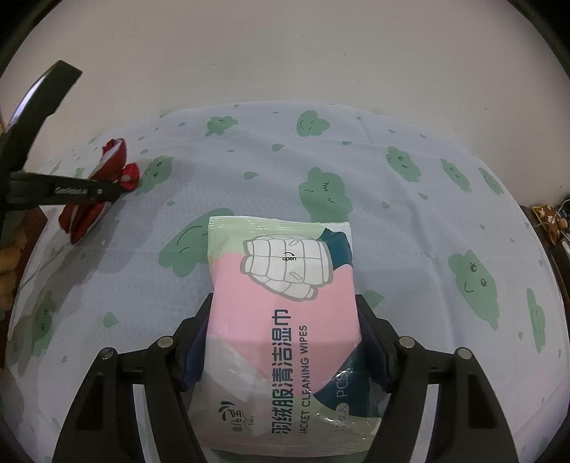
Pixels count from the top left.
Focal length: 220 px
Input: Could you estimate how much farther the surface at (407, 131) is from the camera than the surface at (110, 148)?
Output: 4.6 inches
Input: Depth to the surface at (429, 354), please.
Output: 2.6 inches
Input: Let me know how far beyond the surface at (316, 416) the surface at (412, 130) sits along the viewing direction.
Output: 8.6 inches
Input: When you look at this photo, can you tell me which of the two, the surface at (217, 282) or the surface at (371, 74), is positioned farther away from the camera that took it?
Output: the surface at (371, 74)
